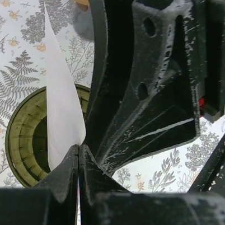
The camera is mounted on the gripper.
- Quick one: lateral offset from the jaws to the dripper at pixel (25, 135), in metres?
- left by 0.053m
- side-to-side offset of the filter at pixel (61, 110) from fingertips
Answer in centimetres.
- left by 1.2cm
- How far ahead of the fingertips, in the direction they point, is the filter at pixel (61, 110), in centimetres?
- 2.2cm
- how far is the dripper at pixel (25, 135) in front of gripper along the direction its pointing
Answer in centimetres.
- 4.7cm
